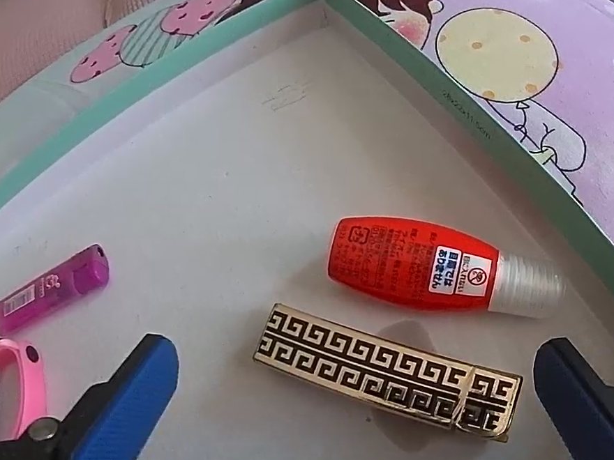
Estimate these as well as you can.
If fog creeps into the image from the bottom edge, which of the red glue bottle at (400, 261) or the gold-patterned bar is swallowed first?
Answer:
the gold-patterned bar
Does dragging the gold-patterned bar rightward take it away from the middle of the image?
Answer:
yes
